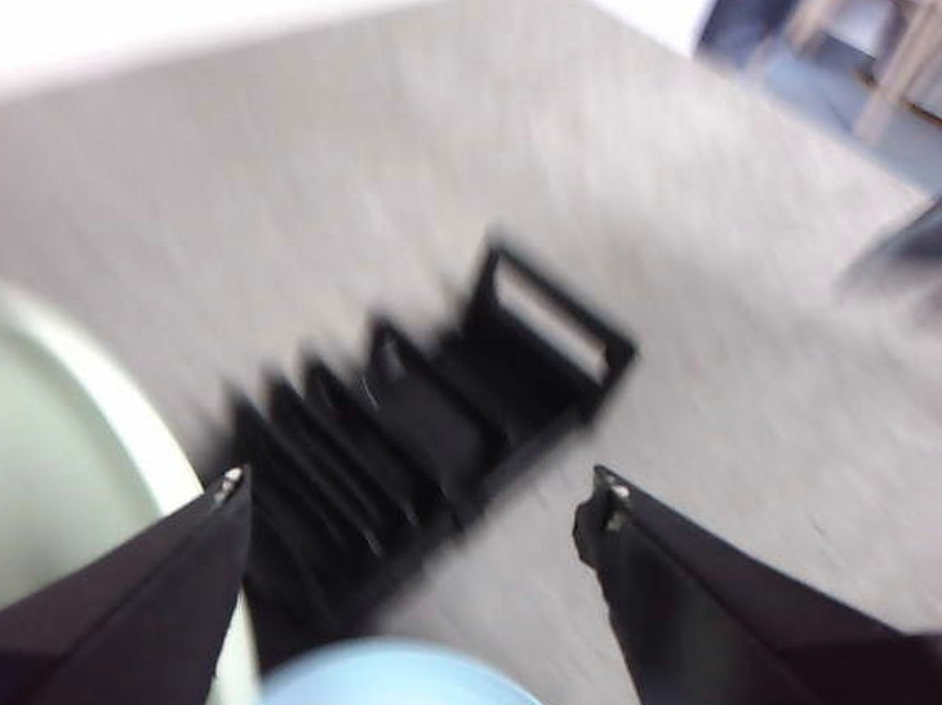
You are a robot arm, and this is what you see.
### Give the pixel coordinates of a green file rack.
can't see any green file rack

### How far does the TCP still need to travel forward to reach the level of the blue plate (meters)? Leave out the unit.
0.163

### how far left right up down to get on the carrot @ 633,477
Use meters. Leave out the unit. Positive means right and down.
not in this picture

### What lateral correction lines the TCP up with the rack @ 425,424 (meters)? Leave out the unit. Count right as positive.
0.003

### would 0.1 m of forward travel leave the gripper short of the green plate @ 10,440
yep

